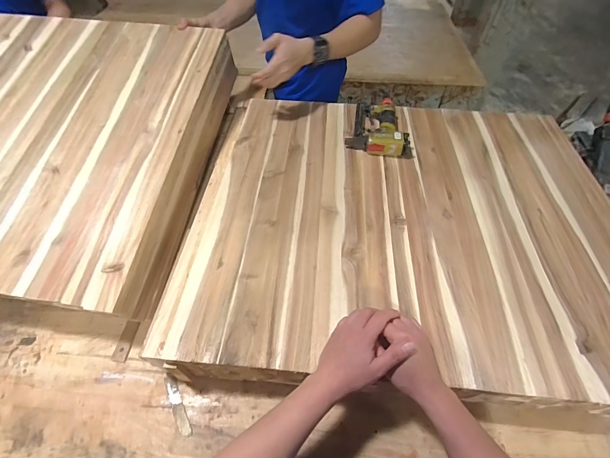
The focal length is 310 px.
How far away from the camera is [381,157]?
2.351 feet

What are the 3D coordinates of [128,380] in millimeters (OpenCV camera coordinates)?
(-311, 268, 548)

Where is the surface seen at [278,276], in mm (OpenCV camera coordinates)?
(-46, 83, 541)

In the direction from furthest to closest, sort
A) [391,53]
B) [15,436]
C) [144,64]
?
[391,53]
[144,64]
[15,436]

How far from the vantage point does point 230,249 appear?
57.3 centimetres

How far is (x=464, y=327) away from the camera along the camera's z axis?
1.592 feet

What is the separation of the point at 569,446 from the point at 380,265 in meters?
0.41

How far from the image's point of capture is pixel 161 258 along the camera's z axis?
0.63 m

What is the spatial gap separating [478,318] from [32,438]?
73.8cm

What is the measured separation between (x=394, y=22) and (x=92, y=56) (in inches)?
72.85

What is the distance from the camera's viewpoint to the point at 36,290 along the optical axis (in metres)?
0.52

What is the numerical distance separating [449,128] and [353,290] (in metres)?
0.52

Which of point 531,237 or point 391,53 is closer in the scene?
point 531,237

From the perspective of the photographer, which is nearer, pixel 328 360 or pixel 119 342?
pixel 328 360

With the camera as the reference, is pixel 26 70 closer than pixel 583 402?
No

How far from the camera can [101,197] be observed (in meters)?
0.58

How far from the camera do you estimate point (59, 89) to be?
0.71 m

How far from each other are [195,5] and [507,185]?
229.0cm

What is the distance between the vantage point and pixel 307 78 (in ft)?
3.34

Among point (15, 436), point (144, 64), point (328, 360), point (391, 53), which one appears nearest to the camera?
point (328, 360)

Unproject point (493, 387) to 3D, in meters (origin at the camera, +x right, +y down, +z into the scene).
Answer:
(0.265, 0.223, 0.436)

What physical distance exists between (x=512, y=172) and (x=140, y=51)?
2.983 ft

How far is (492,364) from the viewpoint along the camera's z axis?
17.92 inches
